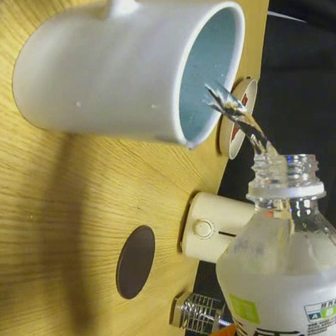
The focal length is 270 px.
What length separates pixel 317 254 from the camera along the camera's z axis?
0.07 metres

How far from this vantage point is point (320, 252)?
7.5 cm

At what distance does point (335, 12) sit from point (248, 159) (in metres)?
0.68

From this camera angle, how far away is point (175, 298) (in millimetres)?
456

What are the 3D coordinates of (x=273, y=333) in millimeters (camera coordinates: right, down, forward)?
(32, 68, 75)

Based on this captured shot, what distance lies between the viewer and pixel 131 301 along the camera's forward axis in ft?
0.96

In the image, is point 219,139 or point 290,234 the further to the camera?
point 219,139

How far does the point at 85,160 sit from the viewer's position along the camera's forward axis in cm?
19.3

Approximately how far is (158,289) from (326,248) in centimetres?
35.3

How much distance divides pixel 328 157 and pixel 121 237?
2.070ft

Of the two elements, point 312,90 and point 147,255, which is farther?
point 312,90

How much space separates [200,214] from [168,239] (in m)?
0.07

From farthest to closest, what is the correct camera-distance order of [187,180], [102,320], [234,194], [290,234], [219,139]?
[234,194]
[219,139]
[187,180]
[102,320]
[290,234]

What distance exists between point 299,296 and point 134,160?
0.22 m

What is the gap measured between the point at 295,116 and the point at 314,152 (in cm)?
13.8

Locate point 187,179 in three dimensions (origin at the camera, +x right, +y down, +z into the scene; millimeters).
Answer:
(31, 20, 429)

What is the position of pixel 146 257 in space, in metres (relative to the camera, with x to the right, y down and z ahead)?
(-0.033, 0.119, 0.320)

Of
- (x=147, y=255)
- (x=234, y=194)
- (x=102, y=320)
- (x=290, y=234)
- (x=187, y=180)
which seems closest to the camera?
(x=290, y=234)

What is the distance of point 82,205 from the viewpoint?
19.7cm

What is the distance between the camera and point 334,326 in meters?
0.07

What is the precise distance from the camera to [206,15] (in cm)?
8.1

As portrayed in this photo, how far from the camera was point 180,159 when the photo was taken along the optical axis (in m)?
0.38

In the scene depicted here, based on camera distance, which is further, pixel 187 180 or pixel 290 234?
pixel 187 180
